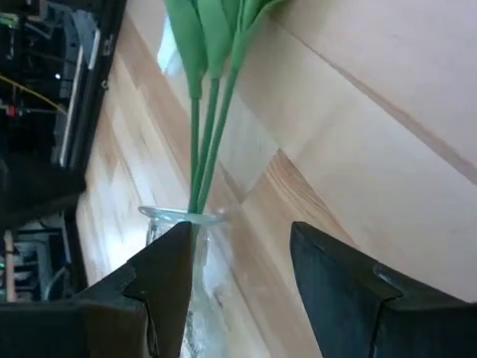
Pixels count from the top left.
Which way, and how far, should the hand shift sideways to be centered on the stem at <216, 139> (millimetres)?
Answer:
8 to the left
what is distance of the stem at <216, 139> to the camera
In millimetres, please. Digits only.
Answer:
174
Up or down, going by the wrist camera, to point the end effector at the stem at <216, 139>?
Answer:
up
